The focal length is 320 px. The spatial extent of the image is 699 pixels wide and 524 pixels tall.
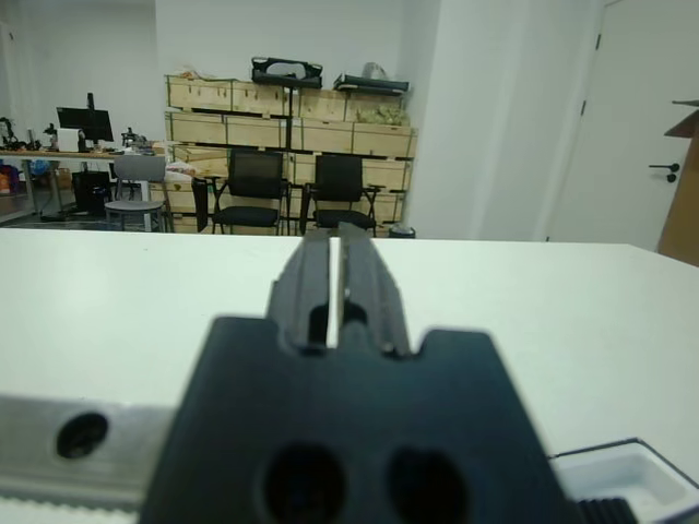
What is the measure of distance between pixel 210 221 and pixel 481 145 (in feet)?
6.995

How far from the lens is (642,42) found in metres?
1.931

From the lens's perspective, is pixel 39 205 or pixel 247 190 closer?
pixel 247 190

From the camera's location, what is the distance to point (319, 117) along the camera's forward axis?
248.0cm

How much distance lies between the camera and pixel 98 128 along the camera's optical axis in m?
3.121

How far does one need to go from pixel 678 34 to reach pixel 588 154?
0.832 meters

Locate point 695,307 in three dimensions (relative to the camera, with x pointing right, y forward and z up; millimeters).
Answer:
(531, 449, -64)

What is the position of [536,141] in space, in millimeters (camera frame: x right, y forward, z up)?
(1598, 2489, 949)

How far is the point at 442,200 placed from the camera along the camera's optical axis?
2615 mm

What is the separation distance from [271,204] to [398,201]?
1.047m

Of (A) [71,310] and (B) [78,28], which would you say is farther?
(B) [78,28]

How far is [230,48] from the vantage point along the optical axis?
107.18 inches

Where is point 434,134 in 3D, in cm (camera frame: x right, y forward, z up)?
(78.4, 243.8, 97.6)

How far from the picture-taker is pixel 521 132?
2465 mm

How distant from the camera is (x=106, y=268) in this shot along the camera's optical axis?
0.428 m

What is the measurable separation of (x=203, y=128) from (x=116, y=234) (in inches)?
87.77

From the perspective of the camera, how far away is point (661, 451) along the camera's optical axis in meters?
0.203

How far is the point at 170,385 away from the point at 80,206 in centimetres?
394.4

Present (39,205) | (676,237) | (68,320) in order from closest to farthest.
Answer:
(68,320) → (676,237) → (39,205)

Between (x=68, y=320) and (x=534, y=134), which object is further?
(x=534, y=134)

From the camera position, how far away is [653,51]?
1871 millimetres

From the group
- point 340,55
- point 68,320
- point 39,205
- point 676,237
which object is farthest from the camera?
point 39,205

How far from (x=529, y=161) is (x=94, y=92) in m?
4.137
